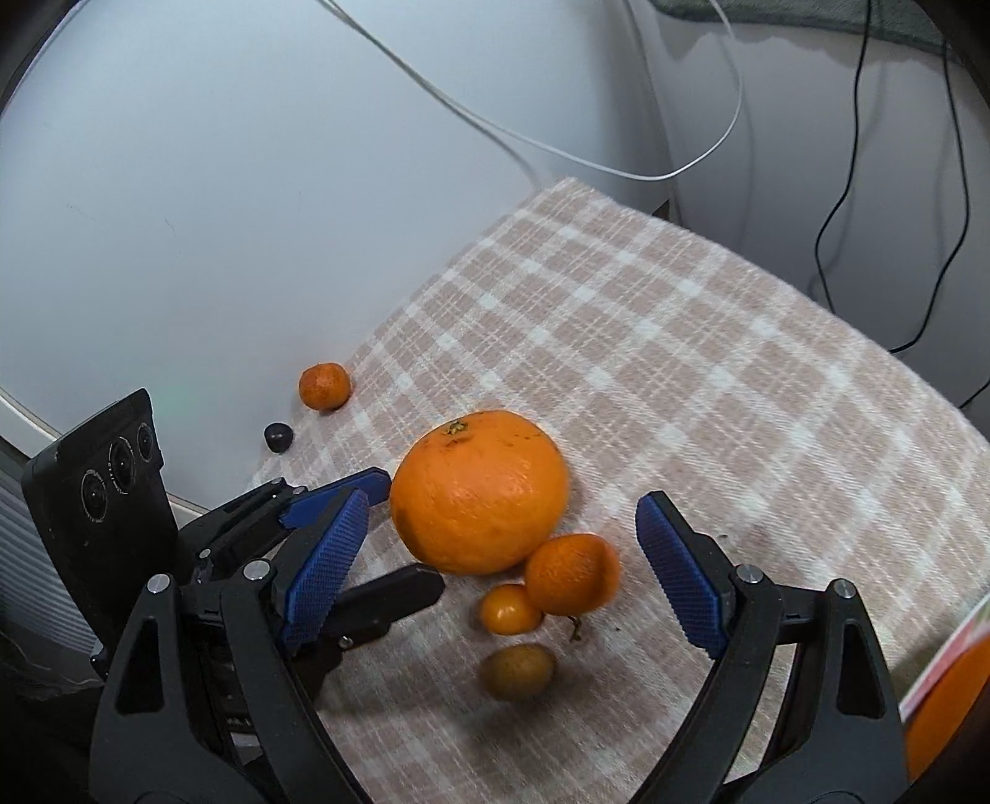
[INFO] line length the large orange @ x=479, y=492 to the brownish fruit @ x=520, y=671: 75 mm.
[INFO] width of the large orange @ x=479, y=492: 68 mm.
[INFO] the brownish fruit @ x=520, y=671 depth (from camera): 117 mm.
